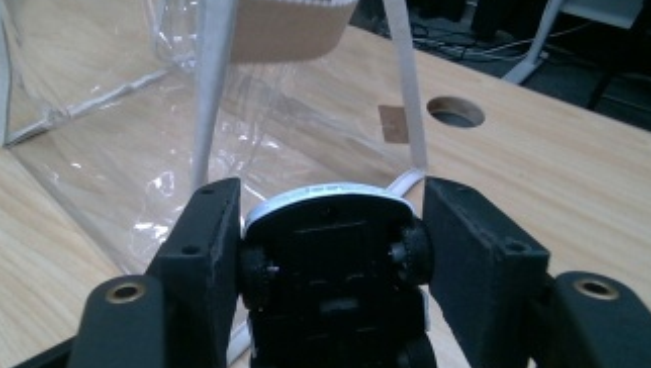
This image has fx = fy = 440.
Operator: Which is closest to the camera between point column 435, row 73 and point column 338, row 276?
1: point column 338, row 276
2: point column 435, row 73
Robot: 1
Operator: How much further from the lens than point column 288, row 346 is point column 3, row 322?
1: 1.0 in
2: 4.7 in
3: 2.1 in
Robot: 2
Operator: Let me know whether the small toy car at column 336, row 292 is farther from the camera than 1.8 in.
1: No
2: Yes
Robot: 2
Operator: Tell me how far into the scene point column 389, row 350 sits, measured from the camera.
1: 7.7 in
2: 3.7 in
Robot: 2
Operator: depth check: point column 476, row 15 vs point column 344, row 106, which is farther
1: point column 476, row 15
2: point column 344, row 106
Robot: 1
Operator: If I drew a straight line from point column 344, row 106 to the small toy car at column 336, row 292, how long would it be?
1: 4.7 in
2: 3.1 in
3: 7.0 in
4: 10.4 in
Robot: 4
